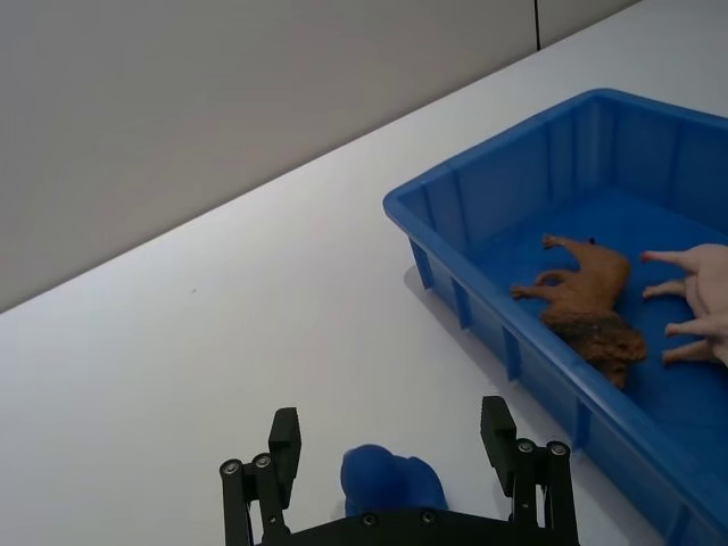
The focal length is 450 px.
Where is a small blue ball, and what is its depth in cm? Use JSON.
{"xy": [393, 481], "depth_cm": 17.4}
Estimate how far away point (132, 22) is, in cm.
39.3
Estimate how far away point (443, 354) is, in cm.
26.4
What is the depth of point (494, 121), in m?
0.461
